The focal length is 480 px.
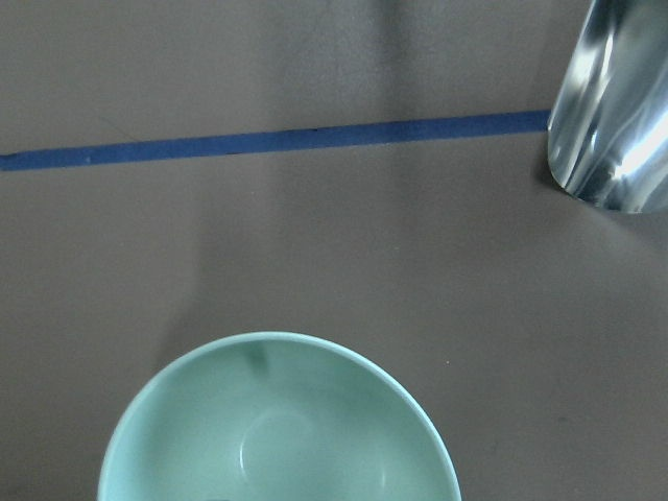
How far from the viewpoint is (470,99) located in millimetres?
229

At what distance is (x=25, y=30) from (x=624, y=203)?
0.31 metres

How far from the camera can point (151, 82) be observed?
0.808ft

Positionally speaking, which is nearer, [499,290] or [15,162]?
[499,290]

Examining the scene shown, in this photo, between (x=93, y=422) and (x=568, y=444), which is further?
(x=93, y=422)

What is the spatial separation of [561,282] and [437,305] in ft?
0.19

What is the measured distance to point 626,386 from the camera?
8.61 inches

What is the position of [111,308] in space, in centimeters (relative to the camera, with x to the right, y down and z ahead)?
(-11.4, 3.0, 24.5)

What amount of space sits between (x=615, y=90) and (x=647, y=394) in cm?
13.5

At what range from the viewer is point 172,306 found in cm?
24.2

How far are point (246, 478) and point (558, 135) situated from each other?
21.2 cm

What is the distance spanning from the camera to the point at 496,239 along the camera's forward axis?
8.91 inches

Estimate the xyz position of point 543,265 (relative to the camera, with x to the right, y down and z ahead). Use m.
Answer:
(0.096, 0.008, 0.224)

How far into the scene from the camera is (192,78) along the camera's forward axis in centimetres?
24.4

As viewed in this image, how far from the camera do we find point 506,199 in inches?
8.91

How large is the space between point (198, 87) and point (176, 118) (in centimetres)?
1.9

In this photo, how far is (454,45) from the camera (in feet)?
0.76

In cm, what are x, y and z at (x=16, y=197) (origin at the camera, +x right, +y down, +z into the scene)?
(-16.7, -2.7, 25.2)

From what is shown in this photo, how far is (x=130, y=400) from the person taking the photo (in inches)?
9.55

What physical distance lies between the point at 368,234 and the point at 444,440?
0.339ft
